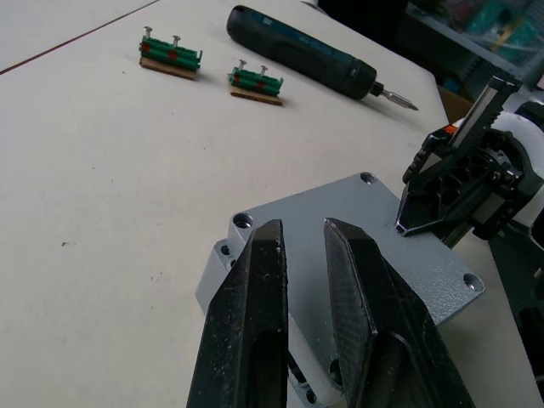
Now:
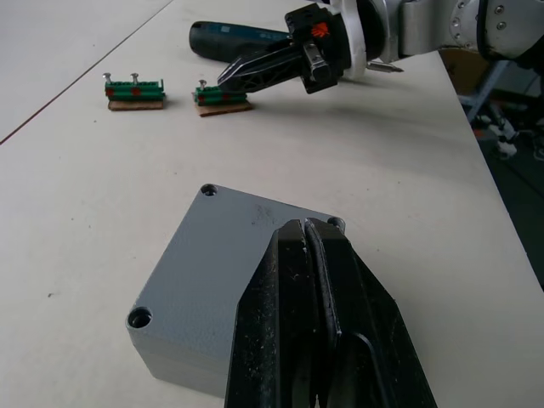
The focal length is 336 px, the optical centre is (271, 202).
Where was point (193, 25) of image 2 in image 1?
[235, 8]
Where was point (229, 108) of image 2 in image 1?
[260, 96]
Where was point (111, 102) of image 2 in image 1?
[143, 58]
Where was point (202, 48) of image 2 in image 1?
[240, 33]
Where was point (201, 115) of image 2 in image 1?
[232, 93]
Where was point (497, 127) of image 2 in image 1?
hidden
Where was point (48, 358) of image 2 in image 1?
[60, 308]
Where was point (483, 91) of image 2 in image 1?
hidden
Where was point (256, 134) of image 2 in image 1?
[283, 130]
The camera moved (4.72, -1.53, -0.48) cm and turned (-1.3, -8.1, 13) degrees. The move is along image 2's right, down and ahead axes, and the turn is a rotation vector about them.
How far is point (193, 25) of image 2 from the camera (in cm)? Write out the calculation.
Same point in image 1: (235, 8)
Lens distortion: small
With the camera's turn undone = (235, 8) rotated by (1.3, 8.1, -13) degrees = (239, 8)
Parallax in x = 239 - 193 = 46 px
Pixels from centre = 239 - 271 = -32 px
Depth = (focal length * move right - pixels from centre * move ahead) / parallax = (336 * 4.72 - (-32) * (-0.48)) / 46 = (1585.92 - 15.36) / 46 = 1570.56 / 46 = 34.1 cm
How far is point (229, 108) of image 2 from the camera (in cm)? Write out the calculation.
Same point in image 1: (260, 96)
Lens distortion: small
With the camera's turn undone = (260, 96) rotated by (1.3, 8.1, -13) degrees = (283, 87)
Parallax in x = 283 - 229 = 54 px
Pixels from centre = 283 - 271 = 12 px
Depth = (focal length * move right - pixels from centre * move ahead) / parallax = (336 * 4.72 - 12 * (-0.48)) / 54 = (1585.92 - (-5.76)) / 54 = 1591.68 / 54 = 29.5 cm
